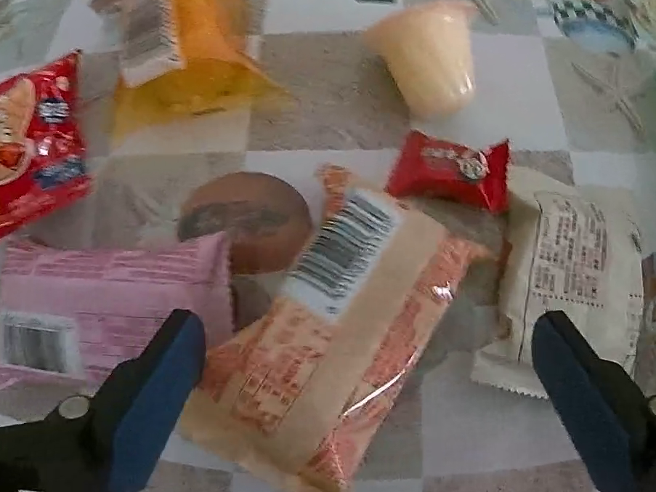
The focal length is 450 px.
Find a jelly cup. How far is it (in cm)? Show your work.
Pixel: (433, 58)
Opposite edges: (408, 6), (468, 103)
Apparent span = √((468 - 408)² + (103 - 6)²) = 114 px
Real span ≈ 4.2 cm
Depth = focal length · real span / apparent span = 450 · 4.2 / 114 = 16.6 cm
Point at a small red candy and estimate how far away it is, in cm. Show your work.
Pixel: (451, 171)
Opposite edges: (394, 165), (507, 178)
Apparent span = √((507 - 394)² + (178 - 165)²) = 114 px
Real span ≈ 4.2 cm
Depth = focal length · real span / apparent span = 450 · 4.2 / 114 = 16.6 cm
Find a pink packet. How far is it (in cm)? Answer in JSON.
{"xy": [106, 305], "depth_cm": 11.7}
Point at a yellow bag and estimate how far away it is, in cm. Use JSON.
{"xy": [186, 36], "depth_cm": 14.9}
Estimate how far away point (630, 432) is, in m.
0.060
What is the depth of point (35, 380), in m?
0.114
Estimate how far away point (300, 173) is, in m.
0.170
